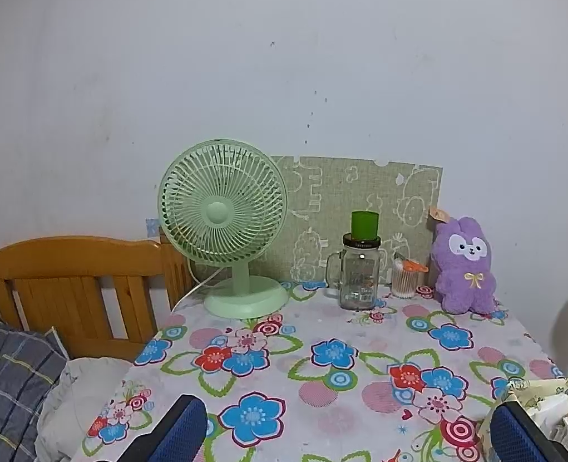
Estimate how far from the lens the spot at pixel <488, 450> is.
26.4 centimeters or so.
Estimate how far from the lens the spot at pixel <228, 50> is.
69.1 centimeters or so.
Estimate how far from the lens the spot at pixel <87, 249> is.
80.1 centimeters or so.
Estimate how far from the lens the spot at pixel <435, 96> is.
66.6 centimeters or so.
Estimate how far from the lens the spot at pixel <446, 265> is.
64.8 centimeters or so.
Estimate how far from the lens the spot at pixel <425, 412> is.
36.1 centimeters or so.
